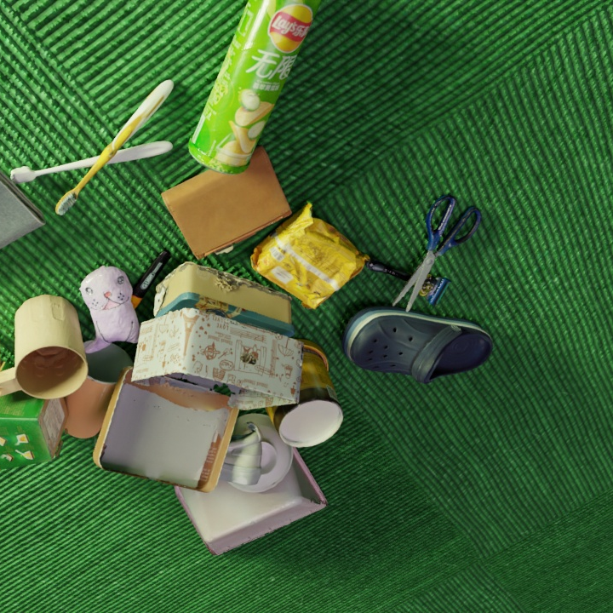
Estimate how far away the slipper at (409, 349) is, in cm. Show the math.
Edges: (345, 332), (488, 359)
True size across the view ≈ 20.9 cm
Size in pixels = √((488 - 345)² + (359 - 332)²) = 146 px
Focal length ≈ 780 px
Depth = focal length · true size / size in pixels = 780 · 20.9 / 146 = 111.7 cm
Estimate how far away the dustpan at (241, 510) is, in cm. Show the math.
Edges: (191, 523), (311, 473)
True size across the view ≈ 21.3 cm
Size in pixels = √((311 - 191)² + (523 - 473)²) = 130 px
Depth = focal length · true size / size in pixels = 780 · 21.3 / 130 = 127.8 cm
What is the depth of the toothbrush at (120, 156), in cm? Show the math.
Edges: (10, 177), (172, 144)
True size across the view ≈ 18.3 cm
Size in pixels = √((172 - 10)² + (177 - 144)²) = 165 px
Depth = focal length · true size / size in pixels = 780 · 18.3 / 165 = 86.5 cm
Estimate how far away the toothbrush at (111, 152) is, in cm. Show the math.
Edges: (172, 80), (56, 212)
True size across the view ≈ 19.0 cm
Size in pixels = √((172 - 56)² + (212 - 80)²) = 176 px
Depth = focal length · true size / size in pixels = 780 · 19.0 / 176 = 84.2 cm
